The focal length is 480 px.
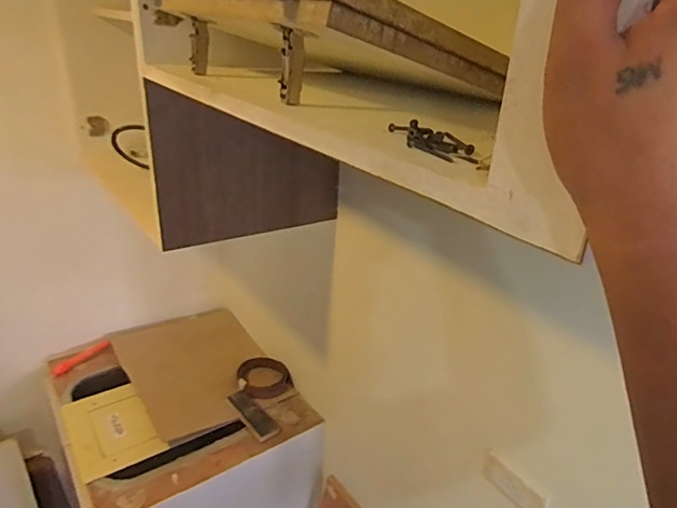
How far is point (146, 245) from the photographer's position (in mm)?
1642

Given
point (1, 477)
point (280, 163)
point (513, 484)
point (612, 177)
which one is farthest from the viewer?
point (1, 477)

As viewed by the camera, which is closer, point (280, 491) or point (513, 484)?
point (513, 484)

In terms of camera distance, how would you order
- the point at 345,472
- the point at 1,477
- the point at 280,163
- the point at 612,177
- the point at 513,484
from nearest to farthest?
the point at 612,177
the point at 513,484
the point at 280,163
the point at 345,472
the point at 1,477

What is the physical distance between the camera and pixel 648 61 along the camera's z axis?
159 mm

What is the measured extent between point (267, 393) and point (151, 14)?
1037mm

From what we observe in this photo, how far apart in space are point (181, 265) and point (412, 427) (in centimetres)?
95.8

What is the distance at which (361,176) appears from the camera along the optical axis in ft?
3.30

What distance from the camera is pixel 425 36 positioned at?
17.66 inches

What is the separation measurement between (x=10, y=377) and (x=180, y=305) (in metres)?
0.51

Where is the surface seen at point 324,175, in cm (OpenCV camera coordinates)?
(-2.8, -16.4, 102.3)

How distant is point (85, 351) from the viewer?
1.61 meters

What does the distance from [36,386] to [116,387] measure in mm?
340

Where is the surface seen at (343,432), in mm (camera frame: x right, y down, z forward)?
(16, 521, 1419)

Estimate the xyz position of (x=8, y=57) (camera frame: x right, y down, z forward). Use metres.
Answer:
(-0.762, -0.456, 1.200)

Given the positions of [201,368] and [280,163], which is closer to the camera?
[280,163]

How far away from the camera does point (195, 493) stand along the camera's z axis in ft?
4.35

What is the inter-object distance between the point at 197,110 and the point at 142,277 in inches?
39.09

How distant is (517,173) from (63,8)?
1336 millimetres

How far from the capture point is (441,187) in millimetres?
306

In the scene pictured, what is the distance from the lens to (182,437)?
128.8 cm

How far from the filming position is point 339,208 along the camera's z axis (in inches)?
42.75

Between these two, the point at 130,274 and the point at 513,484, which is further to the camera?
the point at 130,274
